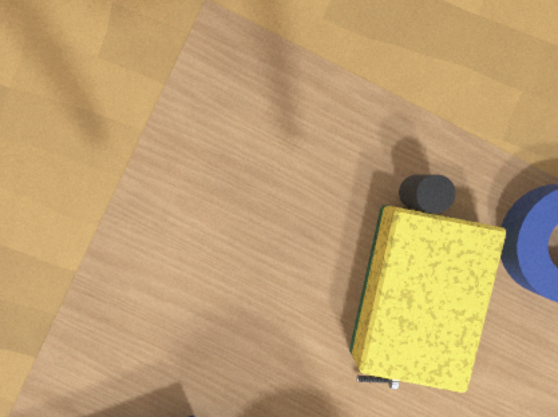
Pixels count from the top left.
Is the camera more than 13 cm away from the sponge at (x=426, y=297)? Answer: Yep.
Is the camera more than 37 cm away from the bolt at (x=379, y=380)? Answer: Nope.
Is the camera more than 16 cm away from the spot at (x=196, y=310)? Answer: Yep.
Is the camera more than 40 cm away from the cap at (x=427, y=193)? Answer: Nope.
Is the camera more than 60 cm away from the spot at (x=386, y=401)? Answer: Nope.
